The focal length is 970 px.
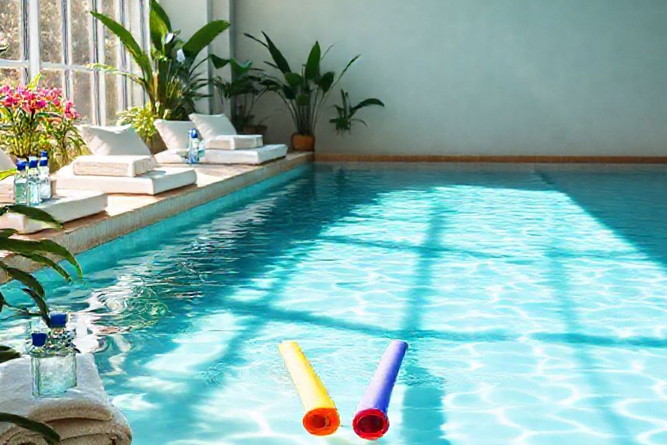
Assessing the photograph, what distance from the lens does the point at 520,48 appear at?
1700cm

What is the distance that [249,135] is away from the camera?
14.8m

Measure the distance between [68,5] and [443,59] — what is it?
7005 mm

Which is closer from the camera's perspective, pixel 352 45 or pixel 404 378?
pixel 404 378

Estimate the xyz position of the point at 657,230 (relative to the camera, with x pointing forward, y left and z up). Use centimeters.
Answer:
(867, -294, -7)

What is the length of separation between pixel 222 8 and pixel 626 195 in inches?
317

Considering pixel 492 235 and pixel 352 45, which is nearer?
pixel 492 235

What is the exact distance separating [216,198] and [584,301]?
5771 mm

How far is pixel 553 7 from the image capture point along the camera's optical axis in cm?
1682

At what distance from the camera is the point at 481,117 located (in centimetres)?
1722

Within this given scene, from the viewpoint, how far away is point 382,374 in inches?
153

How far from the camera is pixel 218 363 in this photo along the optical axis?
4477mm

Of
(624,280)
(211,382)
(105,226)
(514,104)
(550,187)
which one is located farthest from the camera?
(514,104)

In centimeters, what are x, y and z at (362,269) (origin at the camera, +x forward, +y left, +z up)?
(680, -21, -33)

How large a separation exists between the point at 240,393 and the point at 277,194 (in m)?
7.76

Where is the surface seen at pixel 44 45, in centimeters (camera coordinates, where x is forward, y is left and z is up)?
(1189, 348, 213)

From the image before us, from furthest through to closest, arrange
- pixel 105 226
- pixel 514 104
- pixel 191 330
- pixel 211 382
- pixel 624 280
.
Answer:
pixel 514 104 → pixel 105 226 → pixel 624 280 → pixel 191 330 → pixel 211 382

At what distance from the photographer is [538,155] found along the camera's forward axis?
56.5ft

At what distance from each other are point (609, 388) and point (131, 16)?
1267cm

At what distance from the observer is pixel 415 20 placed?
1709 cm

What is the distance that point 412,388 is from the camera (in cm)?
408

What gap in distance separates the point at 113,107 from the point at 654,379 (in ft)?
38.1

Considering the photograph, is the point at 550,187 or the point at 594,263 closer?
the point at 594,263
